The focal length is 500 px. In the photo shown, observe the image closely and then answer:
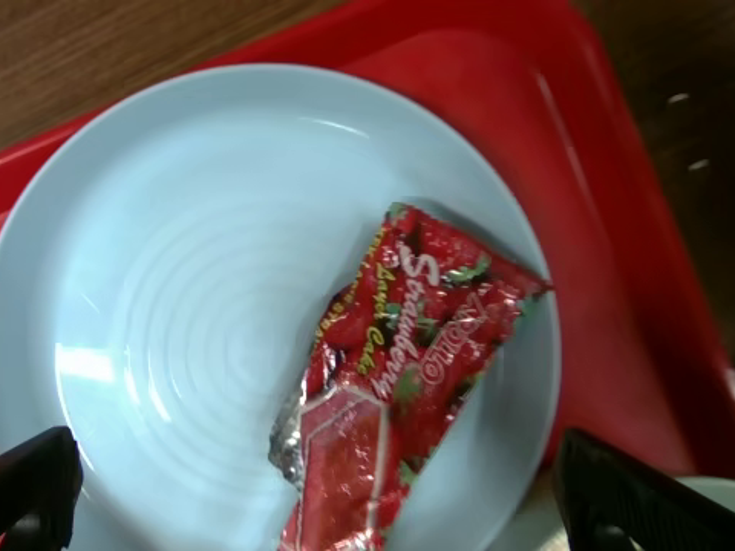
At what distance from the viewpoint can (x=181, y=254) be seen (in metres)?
0.167

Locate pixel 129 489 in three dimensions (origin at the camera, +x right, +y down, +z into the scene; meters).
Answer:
(-0.084, 0.076, 0.168)

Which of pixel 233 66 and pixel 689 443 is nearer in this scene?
pixel 233 66

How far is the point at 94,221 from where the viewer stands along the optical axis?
16.3 cm

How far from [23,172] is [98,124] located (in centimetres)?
3.4

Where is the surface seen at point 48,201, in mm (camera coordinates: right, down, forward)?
(-106, -25, 155)

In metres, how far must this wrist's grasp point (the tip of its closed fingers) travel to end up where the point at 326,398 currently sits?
0.071

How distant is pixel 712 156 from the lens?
0.630ft

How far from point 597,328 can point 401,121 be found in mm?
103

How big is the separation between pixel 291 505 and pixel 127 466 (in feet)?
0.196

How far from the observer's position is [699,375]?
0.183 m

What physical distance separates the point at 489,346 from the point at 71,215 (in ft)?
0.483

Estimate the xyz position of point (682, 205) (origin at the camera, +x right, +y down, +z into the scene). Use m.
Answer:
(0.114, -0.025, 0.191)

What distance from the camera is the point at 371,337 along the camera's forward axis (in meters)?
0.165

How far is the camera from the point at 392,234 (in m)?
0.162

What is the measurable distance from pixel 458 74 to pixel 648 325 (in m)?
0.113

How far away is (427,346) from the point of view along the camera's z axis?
0.542ft

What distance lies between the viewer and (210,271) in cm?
16.8

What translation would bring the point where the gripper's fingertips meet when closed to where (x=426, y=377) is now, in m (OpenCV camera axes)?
(0.029, -0.001, 0.071)

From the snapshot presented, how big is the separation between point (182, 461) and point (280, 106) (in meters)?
0.127

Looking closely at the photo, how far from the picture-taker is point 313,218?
17.0cm

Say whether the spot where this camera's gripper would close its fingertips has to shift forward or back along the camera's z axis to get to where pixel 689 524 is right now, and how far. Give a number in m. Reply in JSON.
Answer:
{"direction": "back", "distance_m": 0.029}

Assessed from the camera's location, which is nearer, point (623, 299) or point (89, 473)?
point (89, 473)

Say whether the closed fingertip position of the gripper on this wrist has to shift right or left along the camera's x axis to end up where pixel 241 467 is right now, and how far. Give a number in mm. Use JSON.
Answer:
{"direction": "left", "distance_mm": 35}

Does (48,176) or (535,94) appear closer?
(48,176)
